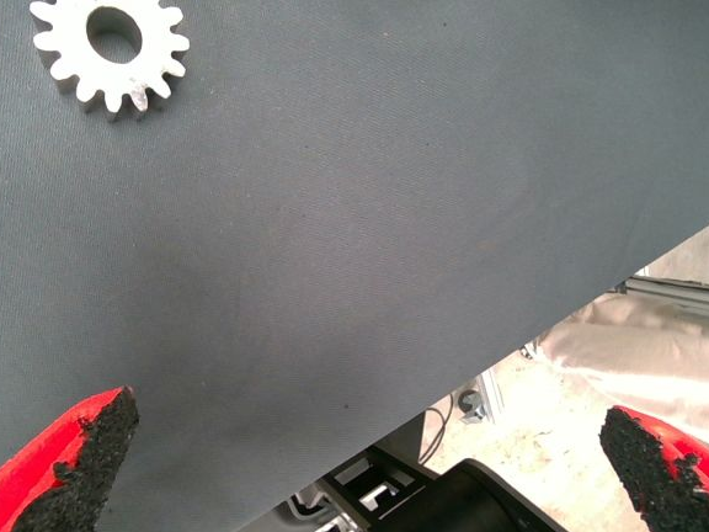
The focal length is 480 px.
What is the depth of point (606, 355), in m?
1.12
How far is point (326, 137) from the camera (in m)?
0.20
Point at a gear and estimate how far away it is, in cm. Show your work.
Position in the image: (148, 24)
Edges: (44, 57), (174, 57)
Span in the image = 174 - 44 = 130 px
Actual span ≈ 3.6 cm
Distance = focal length · actual span / span in the image = 480 · 3.6 / 130 = 13.3 cm
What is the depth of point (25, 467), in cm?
6.9
